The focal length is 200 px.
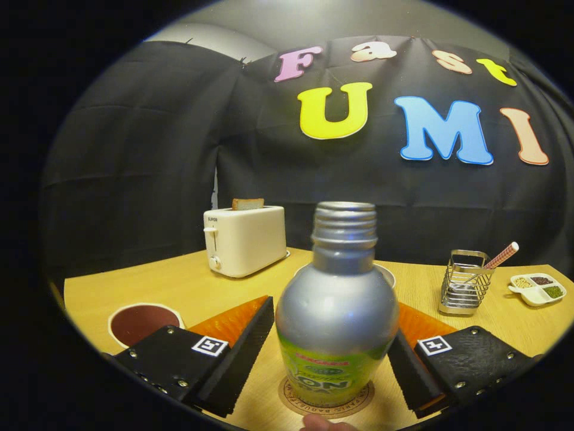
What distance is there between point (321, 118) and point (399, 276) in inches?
25.63

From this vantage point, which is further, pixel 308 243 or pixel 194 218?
pixel 194 218

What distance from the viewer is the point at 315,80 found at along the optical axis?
658 millimetres

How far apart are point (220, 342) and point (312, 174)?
658mm

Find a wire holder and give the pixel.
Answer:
(463,282)

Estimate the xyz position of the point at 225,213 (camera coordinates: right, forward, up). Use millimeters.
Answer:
(-137, 419, 6)

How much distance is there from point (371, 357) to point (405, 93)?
784 millimetres

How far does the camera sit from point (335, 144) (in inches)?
24.43

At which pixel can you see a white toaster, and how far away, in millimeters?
(243,239), 427 millimeters

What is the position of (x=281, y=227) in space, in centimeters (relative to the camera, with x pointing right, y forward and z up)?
(-1.5, 53.3, -3.6)

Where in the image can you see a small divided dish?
[537, 288]

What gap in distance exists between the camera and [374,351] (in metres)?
0.066

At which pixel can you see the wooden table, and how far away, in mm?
[183,281], 384 mm

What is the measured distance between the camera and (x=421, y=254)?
47.7 centimetres

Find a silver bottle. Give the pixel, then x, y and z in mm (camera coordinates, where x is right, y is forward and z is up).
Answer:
(336, 311), at (20, 73, -47)

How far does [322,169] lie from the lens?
651 millimetres

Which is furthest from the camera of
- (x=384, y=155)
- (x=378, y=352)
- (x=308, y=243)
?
(x=308, y=243)

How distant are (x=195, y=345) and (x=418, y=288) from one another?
1.241 ft

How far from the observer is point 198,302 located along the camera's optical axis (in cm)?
29.8

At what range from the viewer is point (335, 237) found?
0.083m

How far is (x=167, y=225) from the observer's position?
2.765ft

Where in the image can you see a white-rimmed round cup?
(143,323)

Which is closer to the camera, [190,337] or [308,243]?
[190,337]
